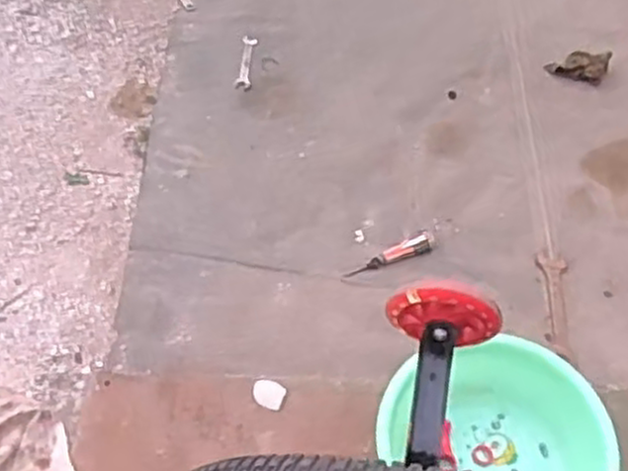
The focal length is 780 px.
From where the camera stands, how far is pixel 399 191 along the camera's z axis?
1.61 metres

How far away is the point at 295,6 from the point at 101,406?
1.06m

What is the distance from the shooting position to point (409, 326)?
29.66 inches

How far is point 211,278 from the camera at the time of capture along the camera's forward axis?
147.1 cm

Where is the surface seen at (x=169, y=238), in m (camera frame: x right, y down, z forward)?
(-0.281, 0.007, 1.517)

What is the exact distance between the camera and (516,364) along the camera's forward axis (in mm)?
1296

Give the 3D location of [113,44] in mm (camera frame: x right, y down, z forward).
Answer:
(-460, -438, 1786)

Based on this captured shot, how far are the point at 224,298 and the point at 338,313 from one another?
215 millimetres

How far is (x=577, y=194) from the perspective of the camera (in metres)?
1.59

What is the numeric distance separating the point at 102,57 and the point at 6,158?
334 mm

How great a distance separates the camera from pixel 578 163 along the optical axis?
5.404ft

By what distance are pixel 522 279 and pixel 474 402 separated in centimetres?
30.3

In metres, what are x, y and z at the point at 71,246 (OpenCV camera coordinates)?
(-0.467, 0.022, 1.504)

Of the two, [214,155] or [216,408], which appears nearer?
[216,408]

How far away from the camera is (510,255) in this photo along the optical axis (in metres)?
1.54

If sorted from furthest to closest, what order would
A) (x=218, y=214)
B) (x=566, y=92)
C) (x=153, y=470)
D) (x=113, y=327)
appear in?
1. (x=566, y=92)
2. (x=218, y=214)
3. (x=113, y=327)
4. (x=153, y=470)

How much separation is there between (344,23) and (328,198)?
0.52 m

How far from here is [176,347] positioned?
1391 mm

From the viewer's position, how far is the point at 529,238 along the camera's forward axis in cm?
154.9

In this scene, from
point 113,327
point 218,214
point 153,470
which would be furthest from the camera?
point 218,214

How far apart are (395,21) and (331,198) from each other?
0.56 metres

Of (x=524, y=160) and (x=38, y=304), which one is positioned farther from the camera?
(x=524, y=160)

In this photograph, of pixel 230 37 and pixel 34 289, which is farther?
pixel 230 37
